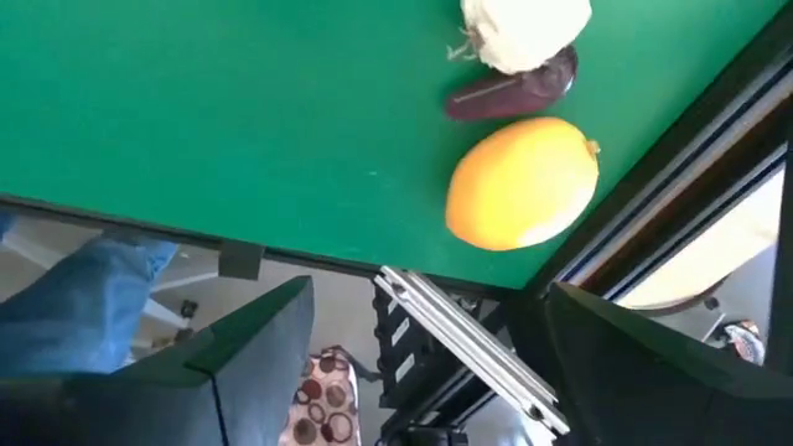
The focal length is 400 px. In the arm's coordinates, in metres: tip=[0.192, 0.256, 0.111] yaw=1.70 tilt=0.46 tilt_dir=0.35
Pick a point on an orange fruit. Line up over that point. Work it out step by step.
Orange fruit: pixel (523, 182)
Where the gripper would land: (396, 93)
Error right in the image ≈ 0.053 m
Error up in the image ≈ -0.024 m
Image right, in the arm's axes = (cos(yaw), sin(yaw)) = (cos(1.70), sin(1.70)) = (-0.129, 0.992)
Image up, in the arm's axes = (-sin(yaw), cos(yaw)) = (-0.992, -0.129)
Move = error right × image right + error up × image up = 0.053 × (-0.129, 0.992) + (-0.024) × (-0.992, -0.129) = (0.017, 0.056) m
Target = tip + move = (0.192, 0.256) + (0.017, 0.056) = (0.209, 0.312) m
Length of the move = √(0.017² + 0.056²) = 0.059 m
Lined up before moving (within 0.02 m)? 0.059 ≥ 0.02, so no
